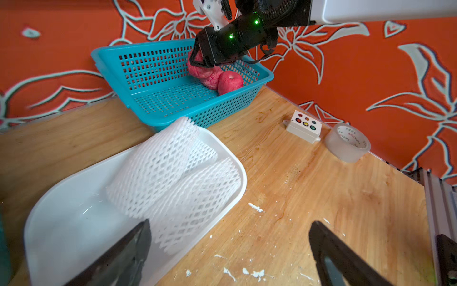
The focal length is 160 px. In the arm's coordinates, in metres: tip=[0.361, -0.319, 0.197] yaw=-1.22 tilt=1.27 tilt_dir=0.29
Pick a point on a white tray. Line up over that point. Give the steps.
White tray: at (75, 224)
Where the gripper would land: (207, 276)
Error right in the picture ≈ -0.183 m
Error up in the picture ≈ 0.046 m
Picture right, in the arm's axes = (cos(yaw), sin(yaw)) = (cos(-1.22), sin(-1.22)) = (0.344, -0.939)
Picture up, in the arm's axes = (-sin(yaw), cos(yaw)) = (0.939, 0.344)
Move = error right * picture right + error up * picture up = -0.183 * (0.344, -0.939) + 0.046 * (0.939, 0.344) = (-0.020, 0.188) m
Target = tip + move = (0.361, -0.319) + (-0.020, 0.188) = (0.341, -0.131) m
Distance to move = sqrt((-0.020)^2 + 0.188^2) = 0.189 m
Lined up before the move (within 0.02 m)? 0.189 >= 0.02, so no
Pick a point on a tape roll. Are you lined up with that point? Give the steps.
Tape roll: at (348, 144)
Where the gripper would land: (207, 276)
Error right in the picture ≈ 0.319 m
Error up in the picture ≈ 0.241 m
Picture right, in the arm's axes = (cos(yaw), sin(yaw)) = (cos(-1.22), sin(-1.22)) = (0.344, -0.939)
Picture up, in the arm's axes = (-sin(yaw), cos(yaw)) = (0.939, 0.344)
Move = error right * picture right + error up * picture up = 0.319 * (0.344, -0.939) + 0.241 * (0.939, 0.344) = (0.336, -0.217) m
Target = tip + move = (0.361, -0.319) + (0.336, -0.217) = (0.697, -0.536) m
Distance to move = sqrt(0.336^2 + (-0.217)^2) = 0.400 m
Lined up (within 0.02 m)? 0.400 >= 0.02, so no
